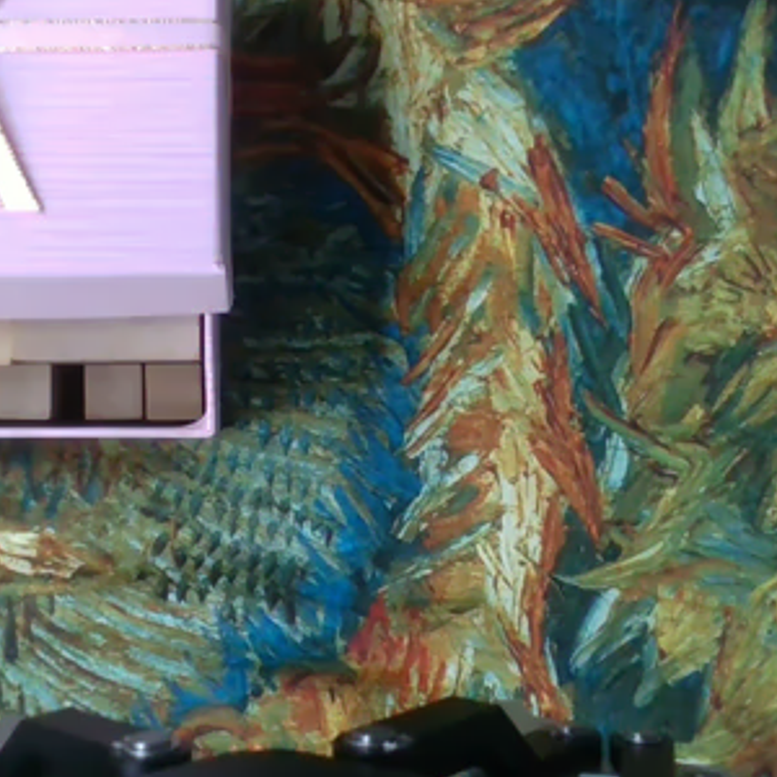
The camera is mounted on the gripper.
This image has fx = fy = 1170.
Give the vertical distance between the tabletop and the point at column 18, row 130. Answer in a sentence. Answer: Its height is 0.086 meters.
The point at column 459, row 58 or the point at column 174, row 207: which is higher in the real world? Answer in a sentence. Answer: The point at column 174, row 207 is higher.
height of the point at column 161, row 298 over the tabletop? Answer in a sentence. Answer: It's 0.078 meters up.
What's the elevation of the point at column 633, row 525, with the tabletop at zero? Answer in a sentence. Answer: Its height is 0.000 meters.
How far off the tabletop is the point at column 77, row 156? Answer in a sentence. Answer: Its height is 0.087 meters.
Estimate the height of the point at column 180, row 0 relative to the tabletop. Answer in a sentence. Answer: Its height is 0.077 meters.
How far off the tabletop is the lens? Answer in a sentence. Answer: It's 0.415 meters up.
